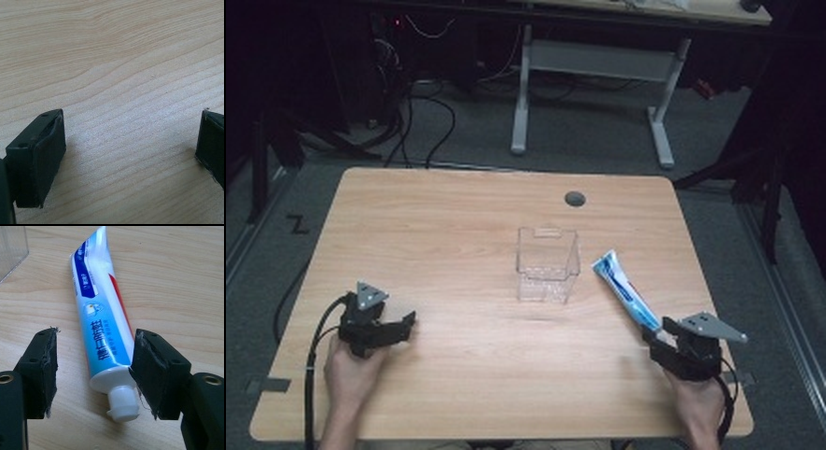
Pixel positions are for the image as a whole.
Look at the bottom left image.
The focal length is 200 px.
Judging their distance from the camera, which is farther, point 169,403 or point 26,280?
point 26,280

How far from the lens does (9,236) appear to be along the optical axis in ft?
0.66

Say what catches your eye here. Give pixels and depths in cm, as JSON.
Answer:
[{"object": "tube", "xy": [101, 319], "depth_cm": 14.7}]

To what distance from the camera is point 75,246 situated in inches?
10.48

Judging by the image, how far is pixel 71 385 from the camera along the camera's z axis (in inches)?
6.03

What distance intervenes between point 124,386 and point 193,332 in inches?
4.04

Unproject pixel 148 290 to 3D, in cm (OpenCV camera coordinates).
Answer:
(3.8, -5.1, 22.7)

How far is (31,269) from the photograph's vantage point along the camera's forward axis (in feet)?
0.75

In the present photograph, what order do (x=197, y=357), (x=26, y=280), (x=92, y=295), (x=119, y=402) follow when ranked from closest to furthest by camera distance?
(x=119, y=402), (x=92, y=295), (x=197, y=357), (x=26, y=280)

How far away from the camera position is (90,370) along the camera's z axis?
0.13 metres

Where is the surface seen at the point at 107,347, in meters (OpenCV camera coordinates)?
(-0.003, 0.006, 0.134)

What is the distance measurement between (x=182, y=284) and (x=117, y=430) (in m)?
0.17

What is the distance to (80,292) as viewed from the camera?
0.545ft

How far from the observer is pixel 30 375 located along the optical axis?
0.228ft

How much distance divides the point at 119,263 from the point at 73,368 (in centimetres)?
15.1

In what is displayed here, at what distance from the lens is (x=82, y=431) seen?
0.444 ft

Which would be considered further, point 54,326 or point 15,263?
point 15,263

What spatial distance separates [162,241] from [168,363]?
0.861ft
